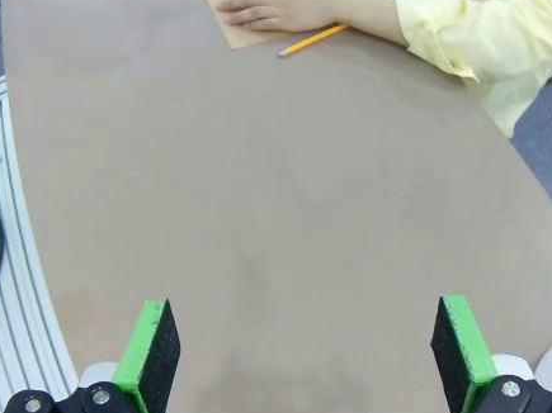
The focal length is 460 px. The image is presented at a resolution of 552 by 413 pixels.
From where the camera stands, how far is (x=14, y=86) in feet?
1.887

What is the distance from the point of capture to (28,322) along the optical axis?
587mm

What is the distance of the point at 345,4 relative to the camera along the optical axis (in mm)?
589

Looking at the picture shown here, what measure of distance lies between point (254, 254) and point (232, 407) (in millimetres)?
163

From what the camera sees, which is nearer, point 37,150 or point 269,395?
point 269,395

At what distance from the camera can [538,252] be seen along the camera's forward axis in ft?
1.628

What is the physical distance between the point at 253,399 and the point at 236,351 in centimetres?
5.2

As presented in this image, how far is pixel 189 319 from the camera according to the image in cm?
46.2

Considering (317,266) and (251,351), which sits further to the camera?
(317,266)

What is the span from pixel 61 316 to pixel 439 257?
42.3 cm

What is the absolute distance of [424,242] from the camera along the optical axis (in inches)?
19.69

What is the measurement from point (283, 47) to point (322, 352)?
401 mm

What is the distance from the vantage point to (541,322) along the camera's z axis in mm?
463

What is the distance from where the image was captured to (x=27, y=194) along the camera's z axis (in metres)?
0.511

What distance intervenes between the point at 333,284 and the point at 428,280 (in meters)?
0.106

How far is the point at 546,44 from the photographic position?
0.492 m

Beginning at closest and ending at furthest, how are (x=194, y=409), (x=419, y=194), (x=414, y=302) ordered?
1. (x=194, y=409)
2. (x=414, y=302)
3. (x=419, y=194)

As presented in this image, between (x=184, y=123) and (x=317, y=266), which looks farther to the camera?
(x=184, y=123)

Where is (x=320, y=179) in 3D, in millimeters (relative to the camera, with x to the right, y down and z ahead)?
(51, -31, 529)

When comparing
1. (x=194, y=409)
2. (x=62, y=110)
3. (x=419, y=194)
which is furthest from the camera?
(x=62, y=110)

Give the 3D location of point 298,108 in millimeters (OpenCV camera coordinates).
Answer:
(28, -123, 568)

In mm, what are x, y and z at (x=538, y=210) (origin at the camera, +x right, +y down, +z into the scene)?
(332, 9, 519)

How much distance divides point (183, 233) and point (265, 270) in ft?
0.325
